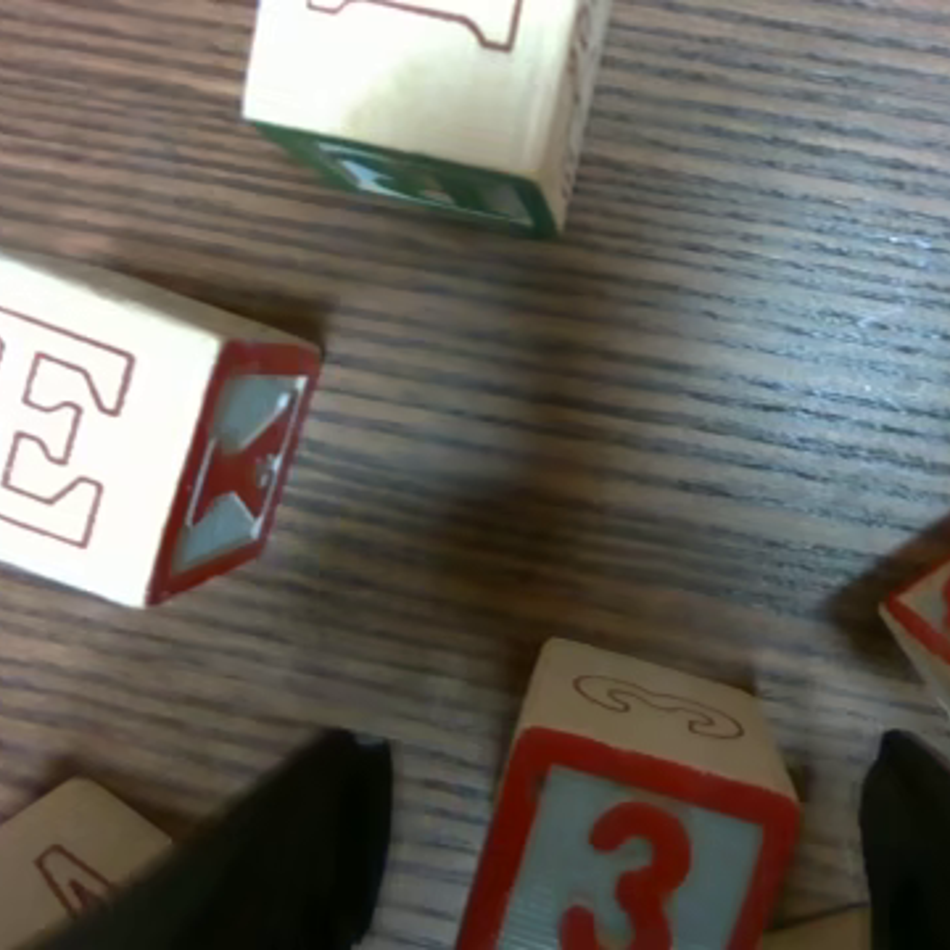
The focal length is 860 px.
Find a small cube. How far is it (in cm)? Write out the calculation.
Location: (642, 829)
Edges: (502, 791), (784, 870)
Size in the image = √((784 − 502)² + (870 − 791)²) = 293 px
Physical size ≈ 2.9 cm
Distance = focal length × physical size / size in the image = 860 × 2.9 / 293 = 8.5 cm
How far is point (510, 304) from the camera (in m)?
0.11
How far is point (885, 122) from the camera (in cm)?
11.0
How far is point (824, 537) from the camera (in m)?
0.11
